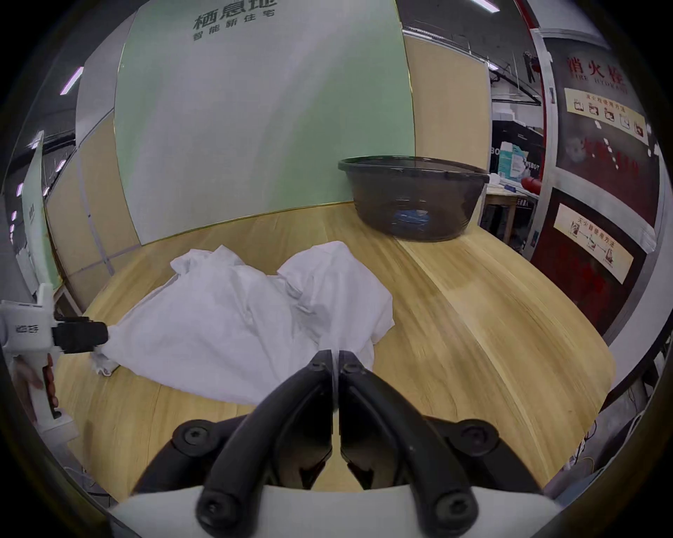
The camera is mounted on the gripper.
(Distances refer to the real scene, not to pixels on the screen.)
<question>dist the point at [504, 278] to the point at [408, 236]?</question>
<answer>20.8 cm</answer>
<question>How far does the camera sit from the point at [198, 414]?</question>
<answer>13.4 cm</answer>
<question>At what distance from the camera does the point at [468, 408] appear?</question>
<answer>12.7 cm</answer>
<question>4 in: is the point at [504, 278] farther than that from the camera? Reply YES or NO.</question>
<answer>YES</answer>
